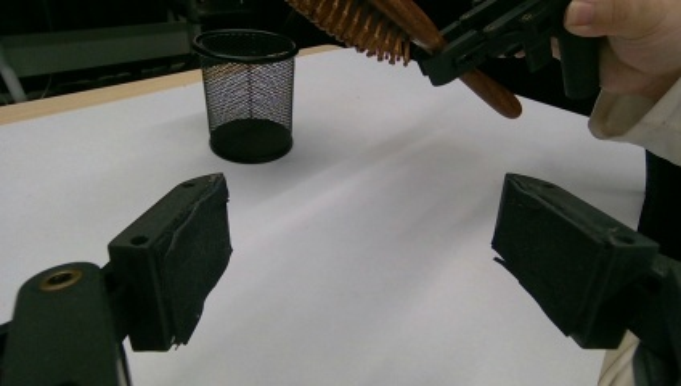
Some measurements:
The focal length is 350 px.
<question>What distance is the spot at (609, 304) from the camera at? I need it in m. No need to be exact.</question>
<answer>approximately 0.07 m</answer>
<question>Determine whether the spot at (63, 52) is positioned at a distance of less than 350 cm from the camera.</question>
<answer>yep</answer>
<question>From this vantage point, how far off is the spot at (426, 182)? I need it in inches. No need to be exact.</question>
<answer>approximately 13 in</answer>
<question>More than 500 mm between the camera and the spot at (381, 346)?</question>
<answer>nope</answer>
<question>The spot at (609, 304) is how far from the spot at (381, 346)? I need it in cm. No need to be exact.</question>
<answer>approximately 15 cm</answer>
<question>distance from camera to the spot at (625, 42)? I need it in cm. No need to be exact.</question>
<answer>approximately 23 cm</answer>
